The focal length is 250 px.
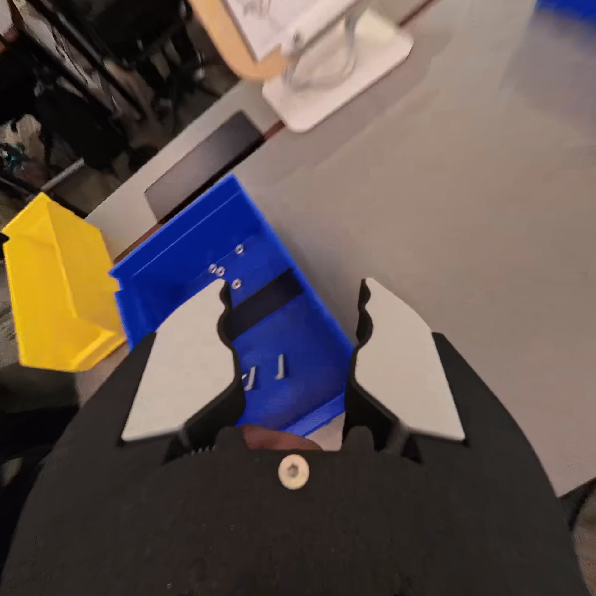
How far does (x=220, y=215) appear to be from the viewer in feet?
1.114

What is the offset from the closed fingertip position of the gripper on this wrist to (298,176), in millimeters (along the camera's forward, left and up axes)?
(257, -2, 185)

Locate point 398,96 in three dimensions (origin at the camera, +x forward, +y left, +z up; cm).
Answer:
(38.0, -15.2, 30.7)

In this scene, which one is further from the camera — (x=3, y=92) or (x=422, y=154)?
(x=3, y=92)

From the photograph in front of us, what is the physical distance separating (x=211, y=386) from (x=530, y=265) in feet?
1.146

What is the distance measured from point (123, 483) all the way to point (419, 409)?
6.9cm

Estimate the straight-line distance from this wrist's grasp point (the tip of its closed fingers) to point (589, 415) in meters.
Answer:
0.306

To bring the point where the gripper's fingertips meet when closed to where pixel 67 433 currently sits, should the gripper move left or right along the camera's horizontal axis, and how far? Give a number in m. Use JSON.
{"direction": "left", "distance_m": 0.053}

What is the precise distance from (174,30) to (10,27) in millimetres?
802

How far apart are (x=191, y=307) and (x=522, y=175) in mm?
396

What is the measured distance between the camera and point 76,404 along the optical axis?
0.530 metres

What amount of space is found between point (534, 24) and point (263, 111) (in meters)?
0.407

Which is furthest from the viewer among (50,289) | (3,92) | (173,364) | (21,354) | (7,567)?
(3,92)

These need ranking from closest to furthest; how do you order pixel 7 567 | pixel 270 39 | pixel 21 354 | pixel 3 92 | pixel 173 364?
pixel 7 567 → pixel 173 364 → pixel 270 39 → pixel 21 354 → pixel 3 92

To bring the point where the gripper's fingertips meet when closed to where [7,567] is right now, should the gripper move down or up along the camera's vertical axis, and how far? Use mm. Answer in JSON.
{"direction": "down", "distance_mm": 54}

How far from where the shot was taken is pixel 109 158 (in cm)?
183.4

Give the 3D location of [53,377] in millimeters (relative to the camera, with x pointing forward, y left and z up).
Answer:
(583, 570, -185)

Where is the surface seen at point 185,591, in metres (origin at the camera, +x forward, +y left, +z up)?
(0.036, 0.016, -0.043)

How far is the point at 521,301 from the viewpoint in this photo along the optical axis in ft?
0.876

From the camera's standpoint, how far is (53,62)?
159.0 centimetres

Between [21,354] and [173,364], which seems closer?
[173,364]

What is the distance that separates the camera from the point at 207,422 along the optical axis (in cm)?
6.5

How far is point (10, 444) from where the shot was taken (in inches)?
15.76

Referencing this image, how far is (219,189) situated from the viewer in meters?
0.312

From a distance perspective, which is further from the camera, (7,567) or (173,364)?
(173,364)

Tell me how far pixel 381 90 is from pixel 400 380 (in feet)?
1.589

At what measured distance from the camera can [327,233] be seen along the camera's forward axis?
35.9cm
